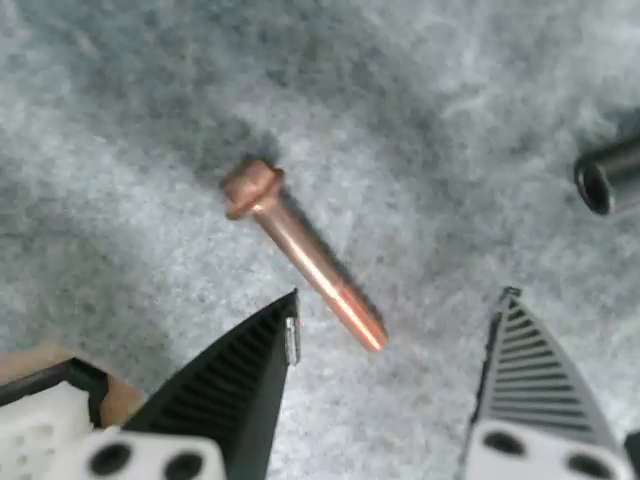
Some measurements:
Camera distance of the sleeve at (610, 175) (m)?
0.128
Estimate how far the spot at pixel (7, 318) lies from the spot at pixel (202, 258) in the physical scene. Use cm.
6.9
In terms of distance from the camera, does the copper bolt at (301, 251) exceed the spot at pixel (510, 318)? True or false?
true
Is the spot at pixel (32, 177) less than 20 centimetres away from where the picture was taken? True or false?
true
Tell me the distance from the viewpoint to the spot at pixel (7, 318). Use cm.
15.0
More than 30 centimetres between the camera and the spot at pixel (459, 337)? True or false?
false
